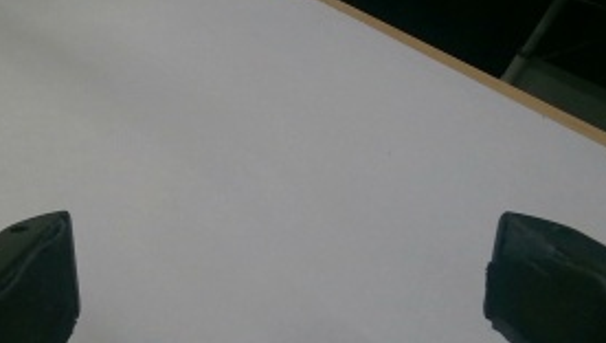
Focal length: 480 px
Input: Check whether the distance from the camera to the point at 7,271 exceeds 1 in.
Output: Yes.
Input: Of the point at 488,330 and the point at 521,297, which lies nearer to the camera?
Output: The point at 521,297.
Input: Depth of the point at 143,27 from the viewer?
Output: 12.5 in.
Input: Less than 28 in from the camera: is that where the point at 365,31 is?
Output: Yes.
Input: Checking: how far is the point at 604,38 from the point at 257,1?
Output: 56.2 in.
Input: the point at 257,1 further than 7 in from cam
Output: Yes.
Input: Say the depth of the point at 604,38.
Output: 59.7 in.
